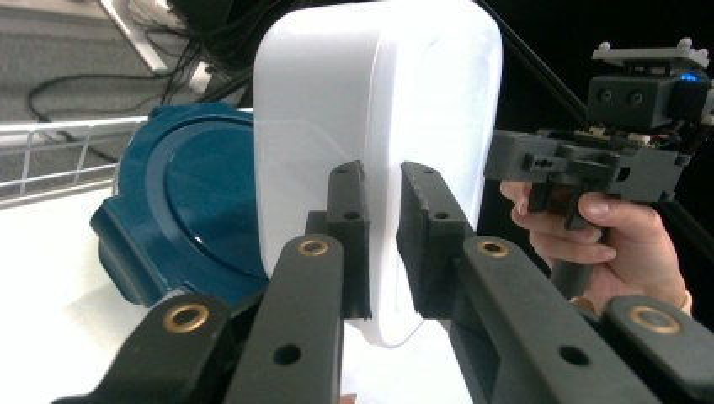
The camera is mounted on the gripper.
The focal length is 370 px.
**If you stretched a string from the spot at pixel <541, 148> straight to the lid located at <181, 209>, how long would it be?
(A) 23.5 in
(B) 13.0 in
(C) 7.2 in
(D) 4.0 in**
C

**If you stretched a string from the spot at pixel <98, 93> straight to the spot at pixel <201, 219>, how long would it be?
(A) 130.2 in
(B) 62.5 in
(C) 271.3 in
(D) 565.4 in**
B

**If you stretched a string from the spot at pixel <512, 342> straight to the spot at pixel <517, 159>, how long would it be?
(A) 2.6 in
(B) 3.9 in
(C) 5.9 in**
C

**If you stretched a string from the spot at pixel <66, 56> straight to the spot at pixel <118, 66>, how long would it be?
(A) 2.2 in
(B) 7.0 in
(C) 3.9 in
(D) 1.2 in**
B

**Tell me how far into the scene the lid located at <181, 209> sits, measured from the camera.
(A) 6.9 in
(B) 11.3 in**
A

